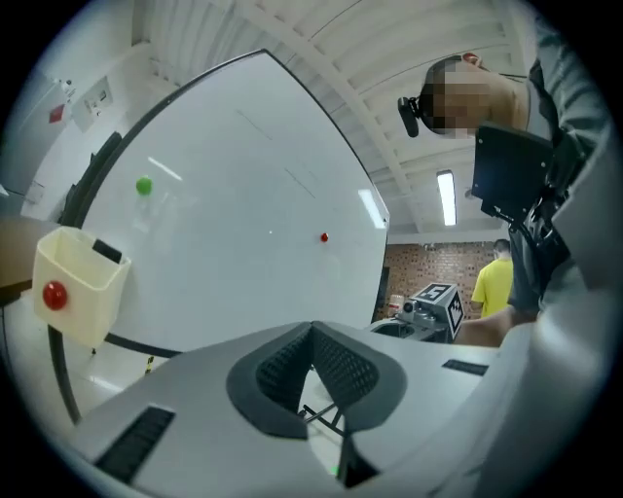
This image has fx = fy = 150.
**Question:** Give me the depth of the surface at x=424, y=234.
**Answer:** Around 3.08 m.

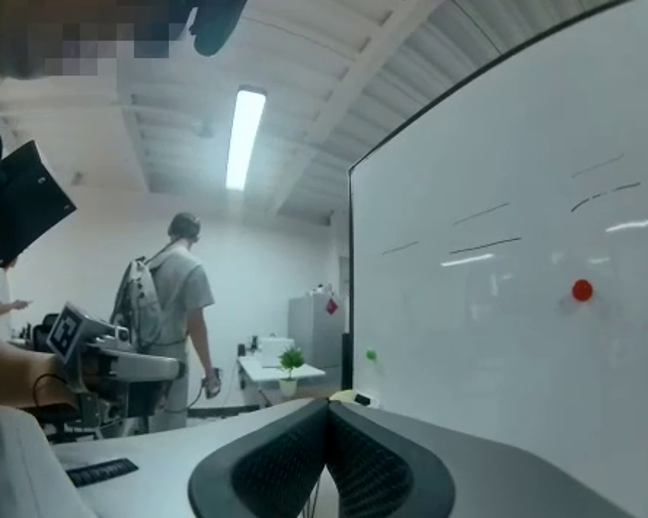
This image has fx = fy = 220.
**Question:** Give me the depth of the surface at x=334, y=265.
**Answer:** Around 3.76 m.

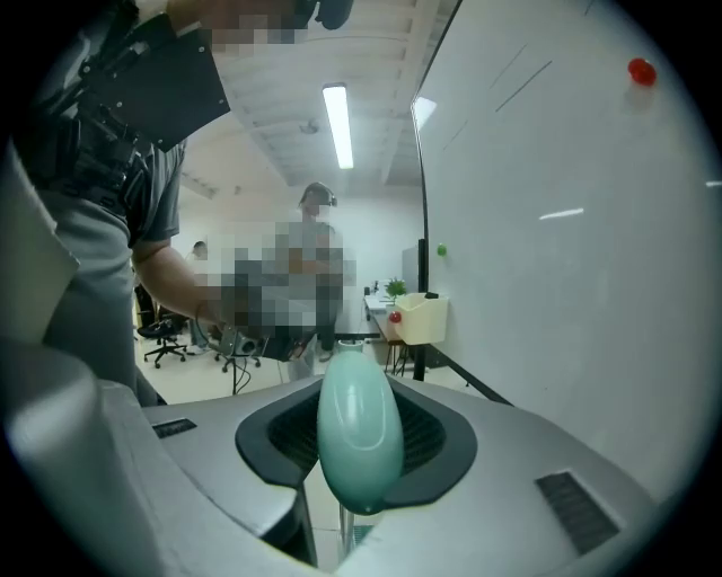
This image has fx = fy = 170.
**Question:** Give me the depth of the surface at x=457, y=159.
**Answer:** Around 0.34 m.

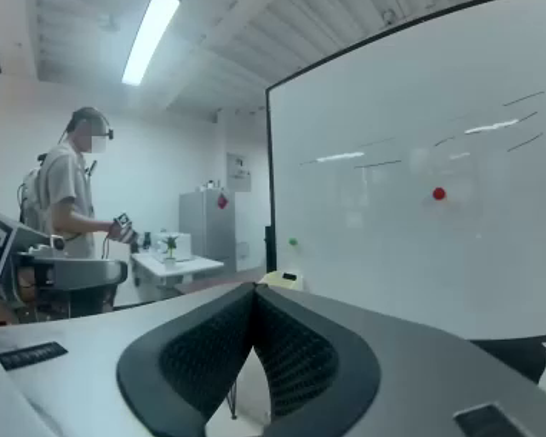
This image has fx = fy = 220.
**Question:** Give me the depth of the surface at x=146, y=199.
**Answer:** Around 2.86 m.

